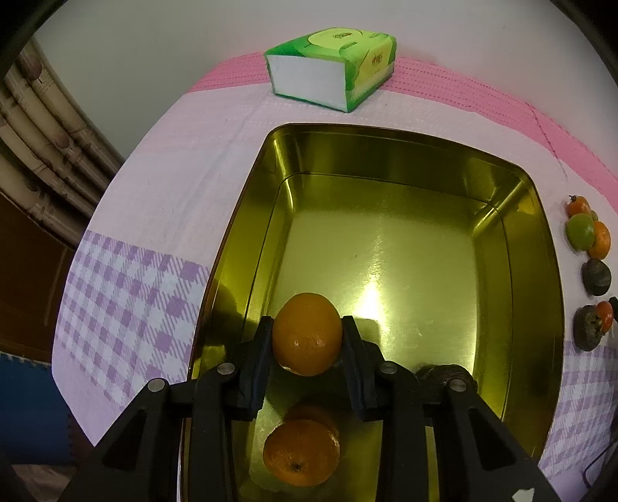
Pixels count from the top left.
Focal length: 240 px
**Question:** What's the as-the-crow-flies distance from point (300, 386) to point (292, 72)? Answer in millimeters. Just the number.
**Answer:** 261

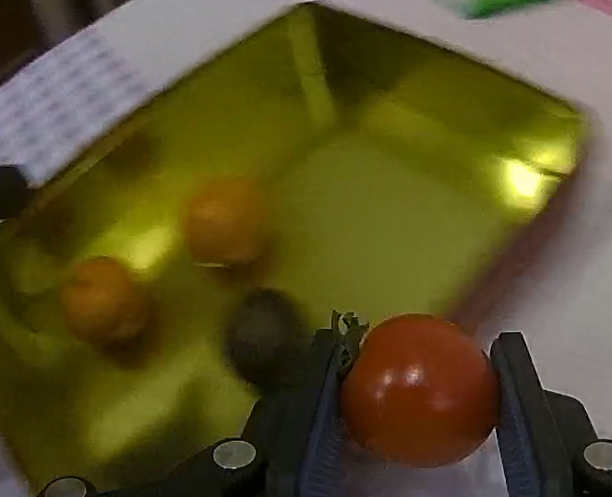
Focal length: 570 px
**Question:** What's the as-the-crow-flies distance from point (382, 184) to point (188, 433)? Answer in millimeters. Just the number.
**Answer:** 135

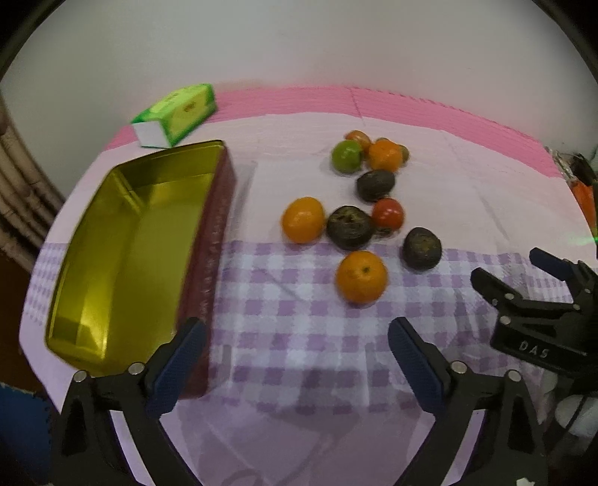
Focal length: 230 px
**Question:** What's the as-the-crow-flies distance from point (355, 411) to point (424, 328)? Answer in millimeters. Just the number.
**Answer:** 81

